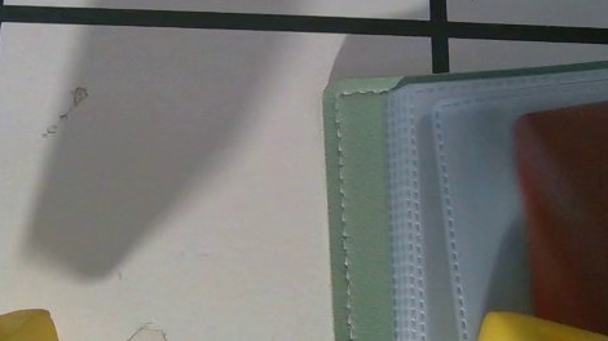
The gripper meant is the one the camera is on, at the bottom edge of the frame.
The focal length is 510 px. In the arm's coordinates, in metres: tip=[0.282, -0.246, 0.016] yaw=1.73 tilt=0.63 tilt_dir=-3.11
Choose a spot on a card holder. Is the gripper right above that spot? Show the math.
Card holder: at (366, 291)
Where the gripper would land: (262, 326)
Offset right in the image: about 0.022 m
Offset up in the image: about 0.007 m
Image right, in the arm's axes = (cos(yaw), sin(yaw)) = (cos(1.73), sin(1.73)) = (-0.159, 0.987)
Image up, in the arm's axes = (-sin(yaw), cos(yaw)) = (-0.987, -0.159)
Move = offset right * image right + offset up * image up = 0.022 * (-0.159, 0.987) + 0.007 * (-0.987, -0.159) = (-0.010, 0.021) m
Goal = tip + move = (0.282, -0.246) + (-0.010, 0.021) = (0.272, -0.225) m
Length of the move = sqrt((-0.010)^2 + 0.021^2) = 0.023 m
Lined up (within 0.02 m)? 0.023 >= 0.02, so no
